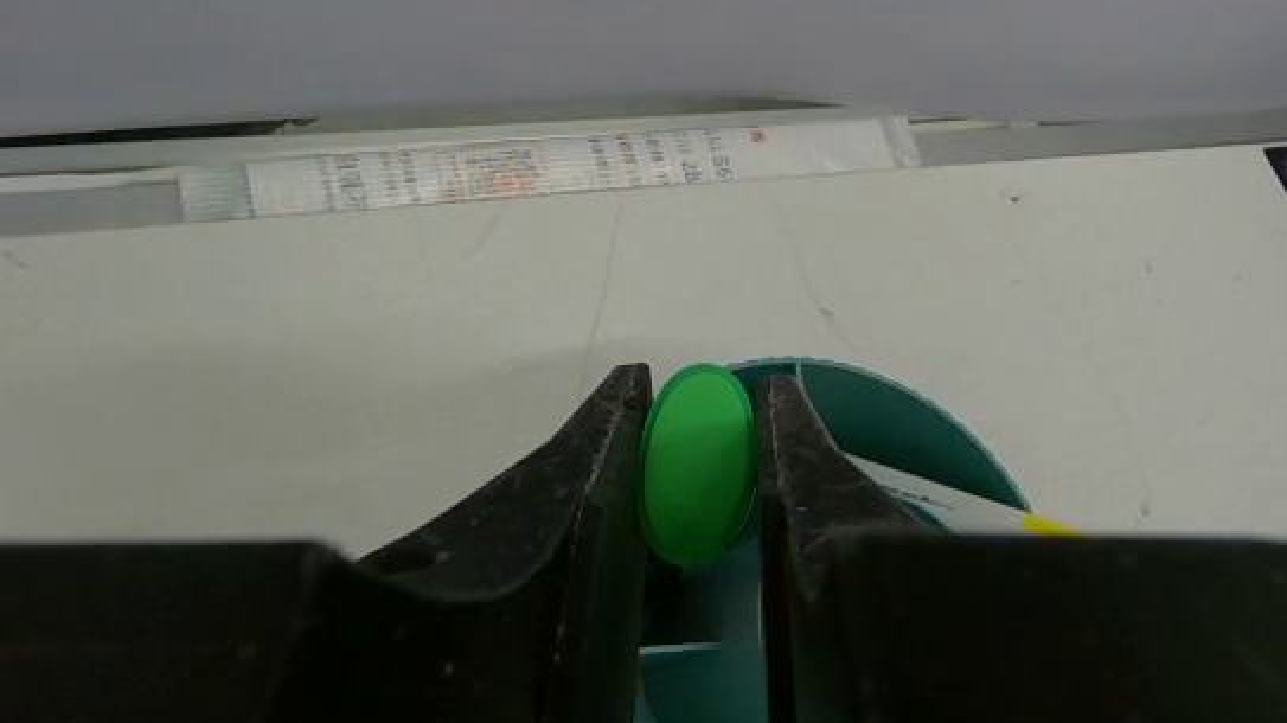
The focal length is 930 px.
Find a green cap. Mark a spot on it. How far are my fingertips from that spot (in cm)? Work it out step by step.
Where the fingertips would meet: at (707, 393), depth: about 14.9 cm
Green cap: at (698, 434), depth: about 13.3 cm
Forward = object depth - fingertip depth = 13.3 - 14.9 = -1.6 cm
Right of the fingertips: about -0.1 cm
Down from the fingertips: about 0.4 cm
Straight-line distance = sqrt(forward^2 + right^2 + down^2) = sqrt((-1.6)^2 + (-0.1)^2 + 0.4^2) = 1.7 cm
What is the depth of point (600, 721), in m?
0.105
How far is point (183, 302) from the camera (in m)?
0.301
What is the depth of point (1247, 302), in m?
0.489
